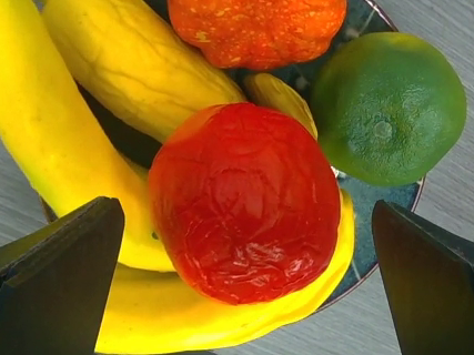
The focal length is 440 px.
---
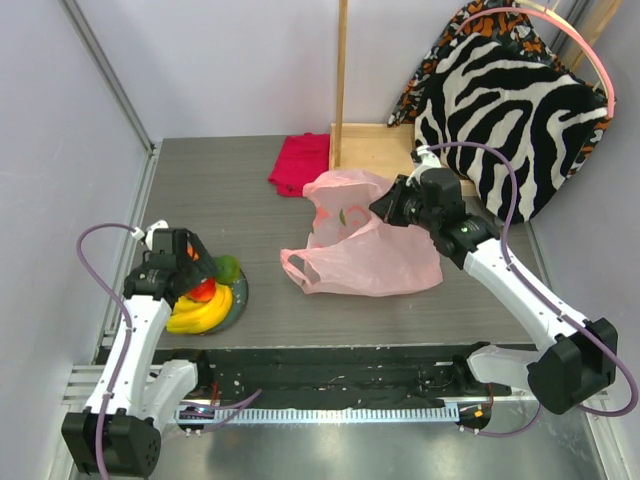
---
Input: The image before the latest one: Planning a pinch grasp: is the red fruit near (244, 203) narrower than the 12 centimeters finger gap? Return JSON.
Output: {"estimate": true}
